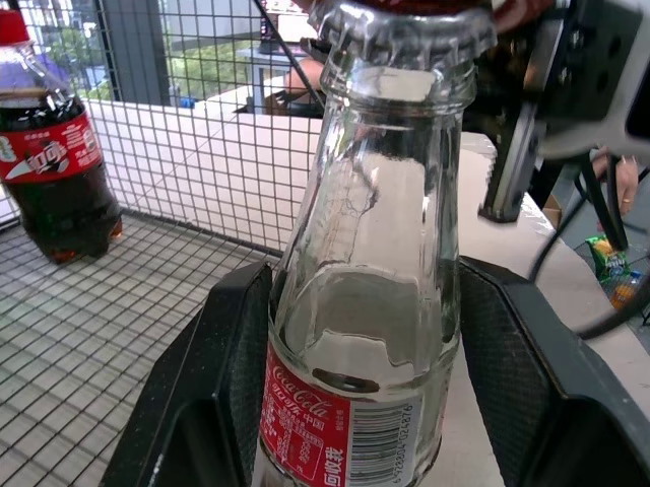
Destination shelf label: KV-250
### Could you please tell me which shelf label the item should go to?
The item should go to the shelf labelled KV-250.

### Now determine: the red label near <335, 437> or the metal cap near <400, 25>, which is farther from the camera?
The red label

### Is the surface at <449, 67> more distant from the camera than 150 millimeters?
No

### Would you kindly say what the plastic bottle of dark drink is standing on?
The plastic bottle of dark drink is standing in a wire mesh basket.

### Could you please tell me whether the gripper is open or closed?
The gripper is open, with its two black fingers apart on either side of the glass bottle.

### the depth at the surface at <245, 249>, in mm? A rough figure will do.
Approx. 303 millimeters

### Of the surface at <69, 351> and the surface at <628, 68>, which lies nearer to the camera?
The surface at <628, 68>

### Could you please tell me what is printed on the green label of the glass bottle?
The label is red, with Coca-Cola branding.

